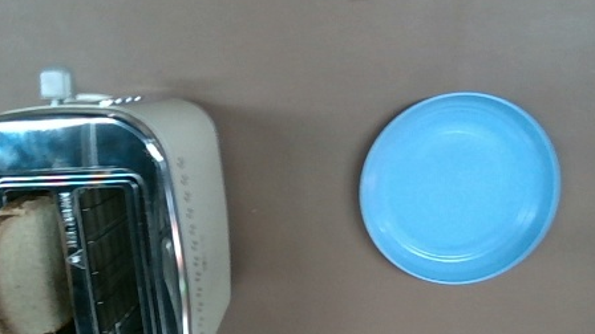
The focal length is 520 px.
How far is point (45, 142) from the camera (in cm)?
34.9
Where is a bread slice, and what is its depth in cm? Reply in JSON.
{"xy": [16, 273], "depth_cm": 34.5}
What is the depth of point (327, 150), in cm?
53.2
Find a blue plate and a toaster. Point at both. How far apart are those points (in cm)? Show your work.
Blue plate: at (460, 178), depth ≈ 52.9 cm
Toaster: at (129, 168), depth ≈ 35.2 cm
Gap across the image ≈ 27.7 cm
Depth gap = 52.9 − 35.2 = 17.7 cm
Straight-line distance = √(gap across the image² + depth gap²) = √(27.7² + 17.7²) = 32.9 cm
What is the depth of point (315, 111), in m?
0.523
